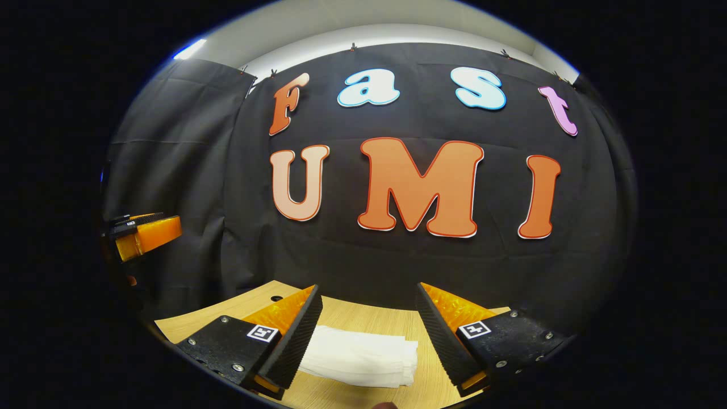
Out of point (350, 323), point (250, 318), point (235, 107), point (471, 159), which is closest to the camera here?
point (250, 318)

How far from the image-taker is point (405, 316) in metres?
0.564

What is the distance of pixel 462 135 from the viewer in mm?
439

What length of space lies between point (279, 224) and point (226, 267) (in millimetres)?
452

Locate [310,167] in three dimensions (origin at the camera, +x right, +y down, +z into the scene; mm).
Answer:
(-180, -160, 577)

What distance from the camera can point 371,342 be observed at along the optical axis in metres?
0.423

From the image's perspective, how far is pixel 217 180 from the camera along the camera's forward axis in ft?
2.224

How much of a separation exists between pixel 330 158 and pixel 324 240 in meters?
0.309

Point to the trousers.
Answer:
[363,355]

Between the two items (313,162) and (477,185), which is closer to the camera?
(477,185)

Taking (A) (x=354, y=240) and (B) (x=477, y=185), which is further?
(A) (x=354, y=240)

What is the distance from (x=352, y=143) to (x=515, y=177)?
0.524 m

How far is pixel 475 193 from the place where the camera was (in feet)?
1.462

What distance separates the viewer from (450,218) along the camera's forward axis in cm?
47.2

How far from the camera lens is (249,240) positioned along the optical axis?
2.258 feet

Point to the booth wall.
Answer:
[187, 187]

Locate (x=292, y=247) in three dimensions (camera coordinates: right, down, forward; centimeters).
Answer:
(-28.2, 17.2, 65.5)

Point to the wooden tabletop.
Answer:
(227, 312)

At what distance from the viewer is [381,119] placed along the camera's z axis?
0.503 meters

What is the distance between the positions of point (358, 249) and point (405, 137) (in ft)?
1.368
